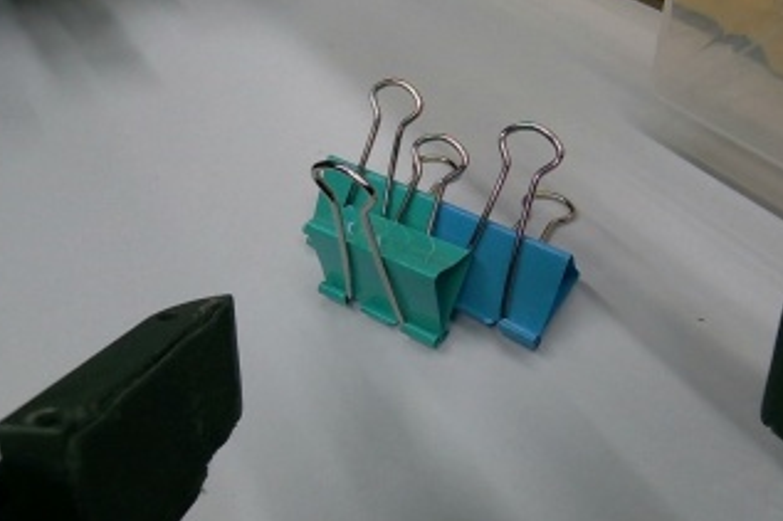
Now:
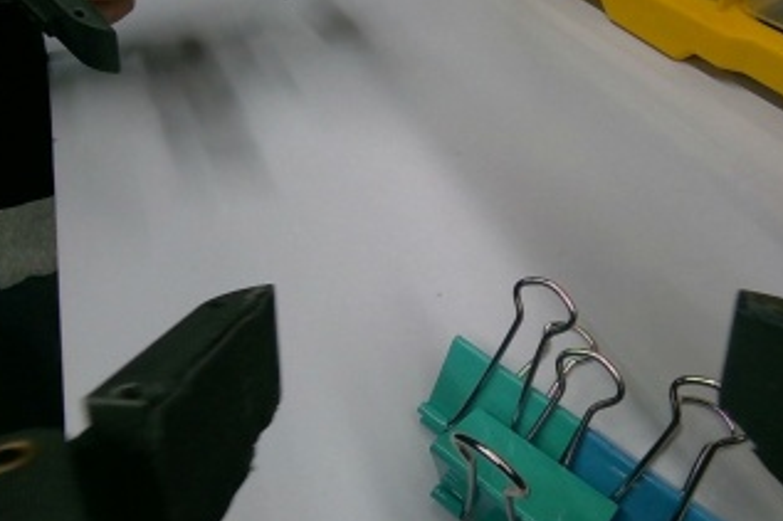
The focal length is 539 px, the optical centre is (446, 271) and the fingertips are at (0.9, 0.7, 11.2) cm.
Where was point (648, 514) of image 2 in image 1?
[496, 257]
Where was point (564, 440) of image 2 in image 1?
[424, 215]
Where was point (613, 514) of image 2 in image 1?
[466, 255]
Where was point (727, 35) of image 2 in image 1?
out of view
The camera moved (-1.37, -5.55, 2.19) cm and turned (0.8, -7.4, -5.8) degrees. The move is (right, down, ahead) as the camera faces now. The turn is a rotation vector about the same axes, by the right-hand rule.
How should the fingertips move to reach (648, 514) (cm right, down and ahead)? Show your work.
Match in image 1: (496, 257)
Lens distortion: small
Corrected for the turn = (496, 257) rotated by (-0.8, 7.4, 5.8) degrees = (568, 273)
Parallax in y = 273 - 514 = -241 px
Pixels from centre = 273 - 271 = 2 px
Depth = (focal length × move down - pixels from centre × move ahead) / parallax = (539 × (-5.55) - 2 × 2.19) / (-241) = (-2991.45 - 4.38) / (-241) = -2995.83 / (-241) = 12.4 cm
Right of the camera = (x - centre x) × depth / focal length = (648 - 446) × 12.4 / 539 = 4.6 cm
Down from the camera = (y - centre y) × depth / focal length = (514 - 271) × 12.4 / 539 = 5.6 cm
From the fingertips = (right, down, depth) - fingertips = (4.6, 5.6, 12.4) - (0.9, 0.7, 11.2) = (3.7, 4.9, 1.2) cm
Between the fingers? no
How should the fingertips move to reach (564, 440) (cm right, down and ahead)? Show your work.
Match in image 1: (424, 215)
Lens distortion: small
Corrected for the turn = (424, 215) rotated by (-0.8, 7.4, 5.8) degrees = (499, 224)
Parallax in y = 224 - 440 = -216 px
Pixels from centre = 224 - 271 = -47 px
Depth = (focal length × move down - pixels from centre × move ahead) / parallax = (539 × (-5.55) - (-47) × 2.19) / (-216) = (-2991.45 - (-102.93)) / (-216) = -2888.52 / (-216) = 13.4 cm
Right of the camera = (x - centre x) × depth / focal length = (564 - 446) × 13.4 / 539 = 2.9 cm
Down from the camera = (y - centre y) × depth / focal length = (440 - 271) × 13.4 / 539 = 4.2 cm
From the fingertips = (right, down, depth) - fingertips = (2.9, 4.2, 13.4) - (0.9, 0.7, 11.2) = (2.0, 3.5, 2.2) cm
Between the fingers? no
